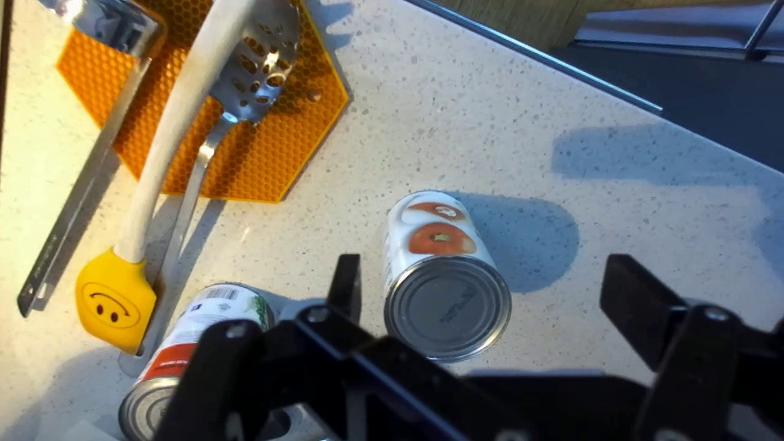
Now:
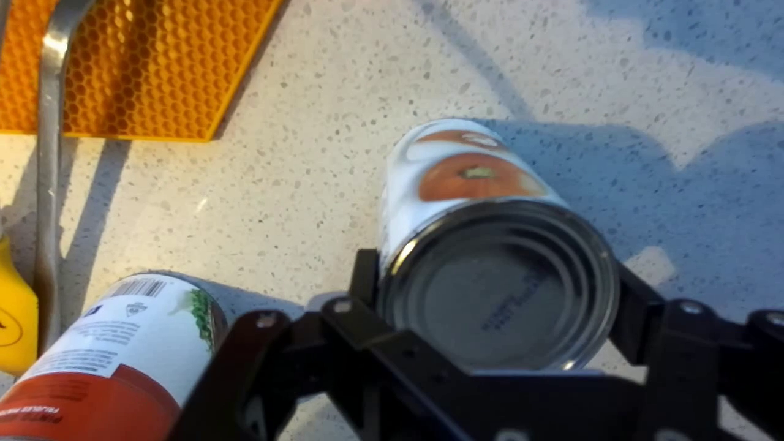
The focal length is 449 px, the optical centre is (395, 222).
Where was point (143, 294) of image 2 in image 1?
[226, 297]
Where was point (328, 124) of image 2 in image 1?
[354, 195]
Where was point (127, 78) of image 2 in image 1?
[233, 164]
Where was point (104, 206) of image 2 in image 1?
[203, 239]
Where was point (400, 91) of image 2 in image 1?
[400, 178]
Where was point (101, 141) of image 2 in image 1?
[208, 199]
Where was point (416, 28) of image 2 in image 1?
[412, 142]
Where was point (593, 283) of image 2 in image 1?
[496, 306]
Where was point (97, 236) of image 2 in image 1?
[195, 258]
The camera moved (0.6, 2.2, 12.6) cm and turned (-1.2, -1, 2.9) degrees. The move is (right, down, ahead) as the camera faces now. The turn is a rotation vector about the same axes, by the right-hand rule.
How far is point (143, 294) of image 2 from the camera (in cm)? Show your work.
In image 1: (226, 297)
Lens distortion: small
Without the rotation = (226, 297) rotated by (1.2, 1, -2.9) degrees = (239, 295)
Parallax in x = 239 - 143 = 96 px
Pixels from centre = 239 - 395 = -156 px
Depth = (focal length * move right - pixels from centre * move ahead) / parallax = (449 * 0.6 - (-156) * 12.6) / 96 = (269.4 - (-1965.6)) / 96 = 2235 / 96 = 23.3 cm
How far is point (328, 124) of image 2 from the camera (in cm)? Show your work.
In image 1: (354, 195)
Lens distortion: small
Without the rotation = (354, 195) rotated by (1.2, 1, -2.9) degrees = (360, 188)
Parallax in y = 188 - 124 = 64 px
Pixels from centre = 188 - 222 = -34 px
Depth = (focal length * move down - pixels from centre * move ahead) / parallax = (449 * 2.2 - (-34) * 12.6) / 64 = (987.8 - (-428.4)) / 64 = 1416.2 / 64 = 22.1 cm
